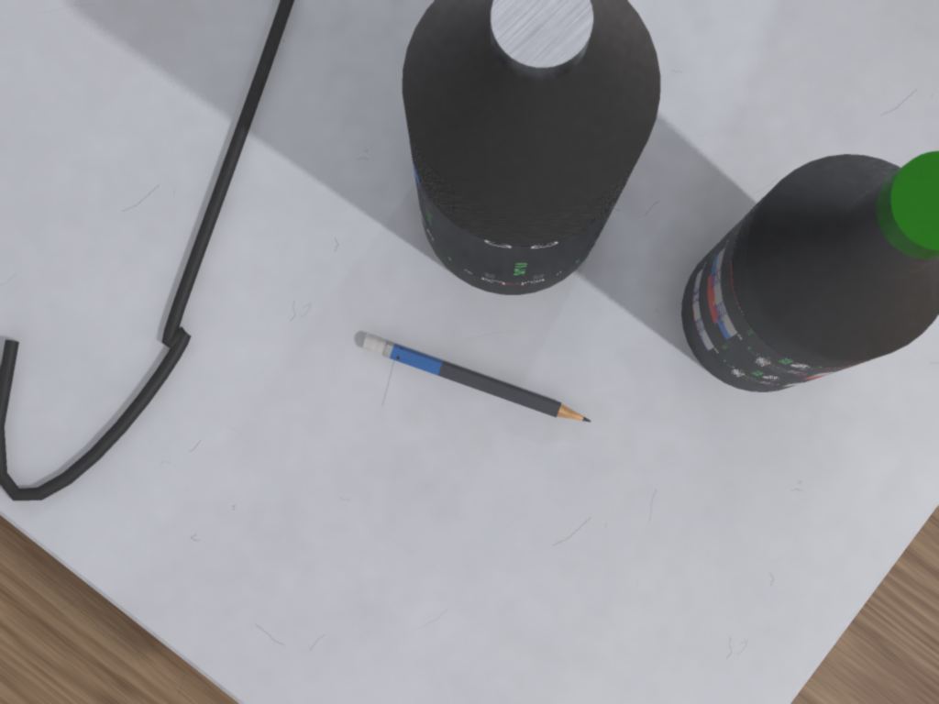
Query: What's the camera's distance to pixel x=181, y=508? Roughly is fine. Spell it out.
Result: seventy-eight centimetres
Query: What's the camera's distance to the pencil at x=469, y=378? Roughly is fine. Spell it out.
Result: seventy-eight centimetres
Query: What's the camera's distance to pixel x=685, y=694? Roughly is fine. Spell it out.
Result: seventy-eight centimetres
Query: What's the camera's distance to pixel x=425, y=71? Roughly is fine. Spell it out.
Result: fifty-five centimetres
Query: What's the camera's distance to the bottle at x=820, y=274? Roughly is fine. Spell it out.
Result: fifty-seven centimetres
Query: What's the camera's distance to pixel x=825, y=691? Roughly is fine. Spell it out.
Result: one hundred thirty-seven centimetres
